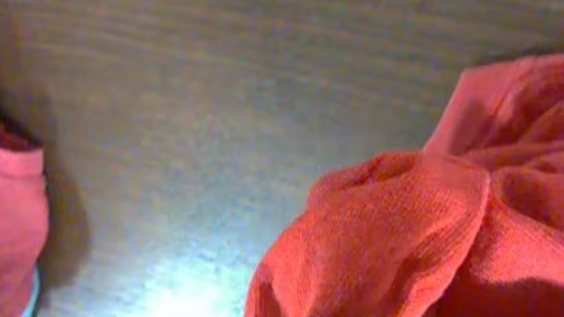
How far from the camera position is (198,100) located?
0.775 ft

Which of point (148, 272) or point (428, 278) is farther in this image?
point (148, 272)

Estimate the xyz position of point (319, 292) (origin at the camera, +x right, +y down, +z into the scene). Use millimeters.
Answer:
(7, 24, 89)

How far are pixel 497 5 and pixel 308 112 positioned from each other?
0.084 metres

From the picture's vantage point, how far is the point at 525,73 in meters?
0.172

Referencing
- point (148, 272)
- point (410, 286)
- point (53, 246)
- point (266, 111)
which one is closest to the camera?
point (410, 286)

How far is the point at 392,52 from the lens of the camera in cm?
19.5

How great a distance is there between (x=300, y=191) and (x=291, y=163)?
0.51 inches

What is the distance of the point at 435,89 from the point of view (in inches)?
7.49

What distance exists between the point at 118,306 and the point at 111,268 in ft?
0.077

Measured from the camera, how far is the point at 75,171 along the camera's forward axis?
276 mm

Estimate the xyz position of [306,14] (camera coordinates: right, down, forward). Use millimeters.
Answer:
(11, -57, 206)

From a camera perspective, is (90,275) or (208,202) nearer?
(208,202)

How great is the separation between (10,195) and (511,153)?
0.241 meters

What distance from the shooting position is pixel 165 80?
0.792 feet

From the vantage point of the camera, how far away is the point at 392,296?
0.296 feet

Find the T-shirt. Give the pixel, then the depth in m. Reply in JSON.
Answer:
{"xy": [525, 289], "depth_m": 0.148}

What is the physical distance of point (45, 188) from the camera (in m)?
0.288
